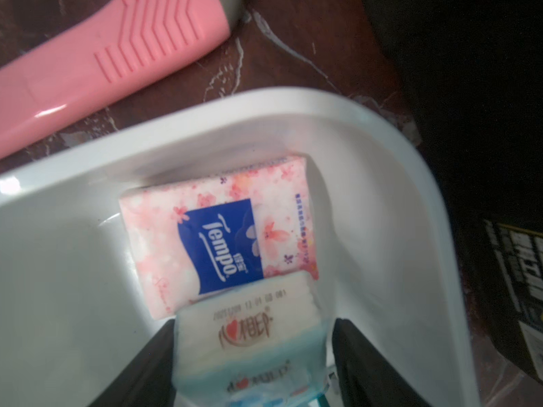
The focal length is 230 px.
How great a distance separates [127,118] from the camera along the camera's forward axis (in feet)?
0.342

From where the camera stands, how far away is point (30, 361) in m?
0.085

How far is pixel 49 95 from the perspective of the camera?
0.290 feet

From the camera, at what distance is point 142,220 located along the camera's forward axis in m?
0.084

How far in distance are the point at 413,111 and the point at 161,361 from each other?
15.1 cm

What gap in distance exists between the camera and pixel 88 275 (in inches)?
4.25

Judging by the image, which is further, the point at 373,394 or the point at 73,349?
the point at 73,349

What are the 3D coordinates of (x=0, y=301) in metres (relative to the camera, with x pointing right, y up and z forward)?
(-0.099, -0.033, 0.078)

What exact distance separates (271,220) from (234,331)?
0.040 metres

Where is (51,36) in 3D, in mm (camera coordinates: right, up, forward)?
(-97, 69, 94)

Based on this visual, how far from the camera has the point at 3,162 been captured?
9.8cm

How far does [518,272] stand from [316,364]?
10.6 centimetres

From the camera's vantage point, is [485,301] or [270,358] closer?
[270,358]

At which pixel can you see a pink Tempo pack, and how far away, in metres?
(219, 239), 0.090 metres

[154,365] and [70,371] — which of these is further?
[70,371]

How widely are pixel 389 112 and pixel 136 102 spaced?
0.429ft

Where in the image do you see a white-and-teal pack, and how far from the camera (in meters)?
[247,339], 0.079 meters

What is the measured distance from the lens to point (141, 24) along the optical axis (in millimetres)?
88

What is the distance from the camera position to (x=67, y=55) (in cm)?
8.7
